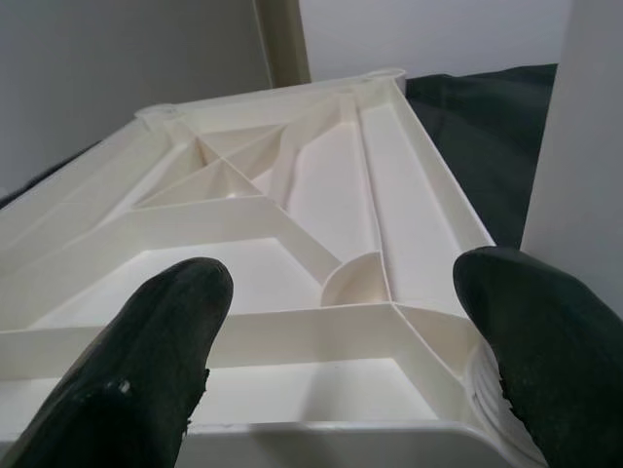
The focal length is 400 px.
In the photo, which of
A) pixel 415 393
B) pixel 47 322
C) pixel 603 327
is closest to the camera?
pixel 603 327

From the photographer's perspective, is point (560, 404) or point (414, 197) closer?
point (560, 404)

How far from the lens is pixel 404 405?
0.442ft

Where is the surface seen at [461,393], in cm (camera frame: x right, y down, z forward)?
(4.5, 4.8, 11.5)

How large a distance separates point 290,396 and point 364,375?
0.03 m

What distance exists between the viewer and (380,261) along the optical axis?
17.5 centimetres

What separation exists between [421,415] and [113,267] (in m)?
0.19

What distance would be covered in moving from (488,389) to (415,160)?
20.3cm

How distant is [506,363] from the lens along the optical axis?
81 mm

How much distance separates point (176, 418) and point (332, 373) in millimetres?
90

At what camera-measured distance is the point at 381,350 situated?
0.15 metres

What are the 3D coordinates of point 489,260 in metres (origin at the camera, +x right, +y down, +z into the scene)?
(0.040, 0.007, 0.087)

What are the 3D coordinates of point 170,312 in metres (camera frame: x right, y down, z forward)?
(-0.025, 0.015, 0.071)

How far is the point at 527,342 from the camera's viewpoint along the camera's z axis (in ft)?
0.24

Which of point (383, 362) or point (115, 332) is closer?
point (115, 332)

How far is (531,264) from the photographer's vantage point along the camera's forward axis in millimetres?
77

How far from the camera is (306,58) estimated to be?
23.36 inches

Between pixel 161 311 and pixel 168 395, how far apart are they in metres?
0.01

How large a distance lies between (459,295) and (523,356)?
0.03 meters

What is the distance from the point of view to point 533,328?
72 mm

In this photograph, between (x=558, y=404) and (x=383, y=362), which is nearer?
(x=558, y=404)

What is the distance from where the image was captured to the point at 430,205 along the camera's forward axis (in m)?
0.23

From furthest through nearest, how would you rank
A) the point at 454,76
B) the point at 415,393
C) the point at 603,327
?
the point at 454,76 → the point at 415,393 → the point at 603,327
